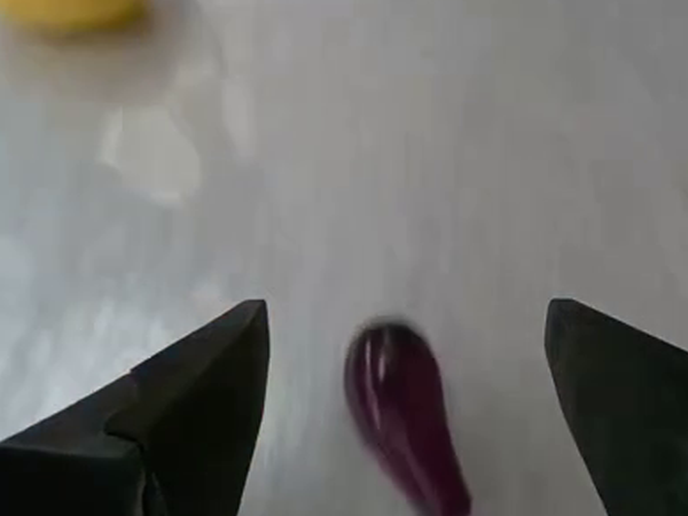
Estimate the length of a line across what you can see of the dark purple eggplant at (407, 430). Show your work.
True size ~ 2.3 cm
Edges: (364, 441), (448, 421)
Size in pixels = sqrt((448 - 364)**2 + (441 - 421)**2) = 86 px
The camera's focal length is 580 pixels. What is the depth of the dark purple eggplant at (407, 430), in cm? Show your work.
Distance from the camera = focal length * true size / size in pixels = 580 * 2.3 / 86 = 15.5 cm
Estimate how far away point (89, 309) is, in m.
0.170
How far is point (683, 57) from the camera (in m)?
0.241
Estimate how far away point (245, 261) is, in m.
0.182
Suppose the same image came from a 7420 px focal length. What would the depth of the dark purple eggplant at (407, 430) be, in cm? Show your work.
Distance from the camera = focal length * true size / size in pixels = 7420 * 2.3 / 86 = 198.4 cm
